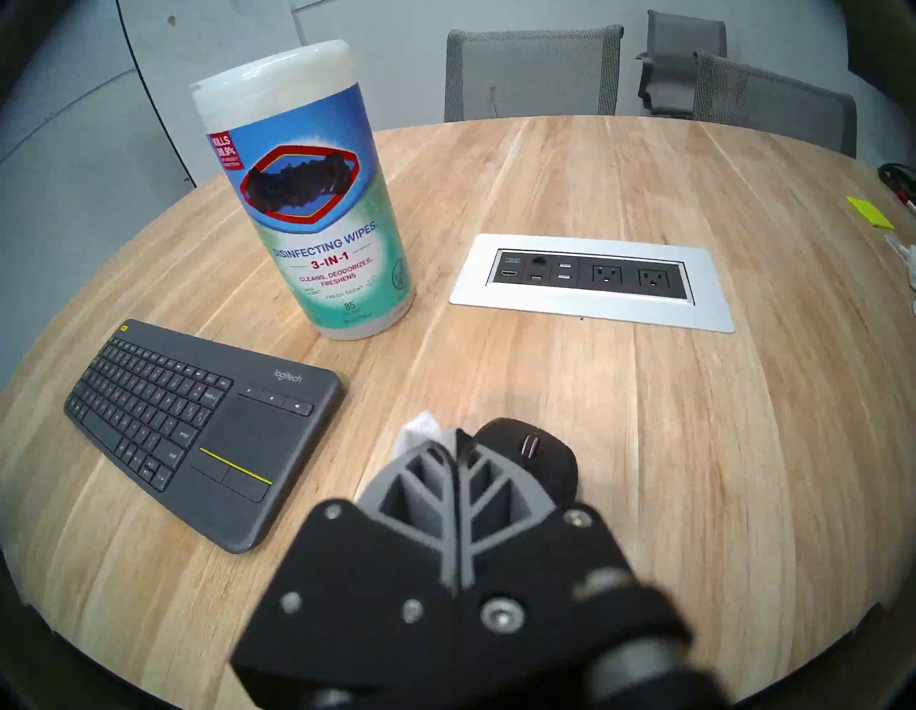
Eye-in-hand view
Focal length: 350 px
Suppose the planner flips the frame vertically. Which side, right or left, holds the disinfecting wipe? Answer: left
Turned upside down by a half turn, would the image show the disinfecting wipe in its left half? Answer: no
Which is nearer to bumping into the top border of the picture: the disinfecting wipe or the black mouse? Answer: the disinfecting wipe
